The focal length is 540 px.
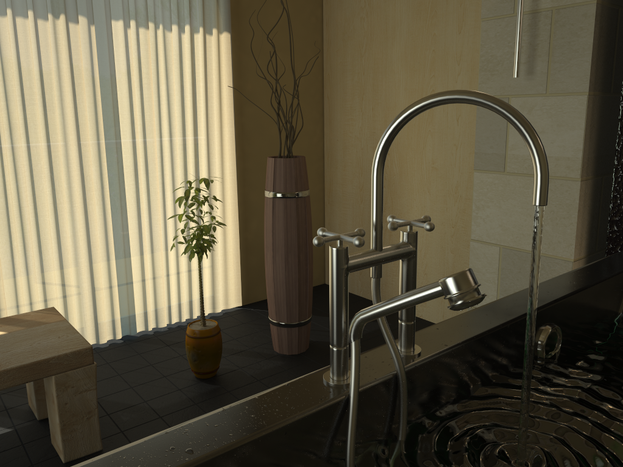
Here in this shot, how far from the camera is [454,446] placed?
2.94 ft

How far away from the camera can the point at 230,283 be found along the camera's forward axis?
128 inches

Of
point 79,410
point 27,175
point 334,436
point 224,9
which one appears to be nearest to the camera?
point 334,436

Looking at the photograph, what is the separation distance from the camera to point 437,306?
303cm

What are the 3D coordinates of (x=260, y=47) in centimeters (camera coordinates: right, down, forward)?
(-30, -105, 318)

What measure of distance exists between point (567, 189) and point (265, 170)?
182 centimetres

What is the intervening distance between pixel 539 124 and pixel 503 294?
72 centimetres

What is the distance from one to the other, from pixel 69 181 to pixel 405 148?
1.77 metres

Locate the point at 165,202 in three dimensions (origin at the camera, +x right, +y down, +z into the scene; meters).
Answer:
(-0.79, -0.12, 2.91)

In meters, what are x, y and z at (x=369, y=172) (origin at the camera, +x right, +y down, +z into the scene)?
(0.36, -0.32, 3.30)

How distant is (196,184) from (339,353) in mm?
2304

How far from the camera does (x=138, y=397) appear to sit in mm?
2299

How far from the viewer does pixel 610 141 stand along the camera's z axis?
210 centimetres

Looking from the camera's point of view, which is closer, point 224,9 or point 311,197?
point 224,9

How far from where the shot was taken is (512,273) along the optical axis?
2.26 meters

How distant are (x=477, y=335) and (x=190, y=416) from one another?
1466mm

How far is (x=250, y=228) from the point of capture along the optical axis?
3334 millimetres

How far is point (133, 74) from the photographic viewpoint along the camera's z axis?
2.70m

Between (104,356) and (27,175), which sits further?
(104,356)

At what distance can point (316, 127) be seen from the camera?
354cm

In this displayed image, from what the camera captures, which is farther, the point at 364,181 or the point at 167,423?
the point at 364,181

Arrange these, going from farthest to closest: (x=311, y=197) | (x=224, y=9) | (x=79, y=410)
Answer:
(x=311, y=197)
(x=224, y=9)
(x=79, y=410)

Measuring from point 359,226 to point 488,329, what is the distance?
2.37 meters
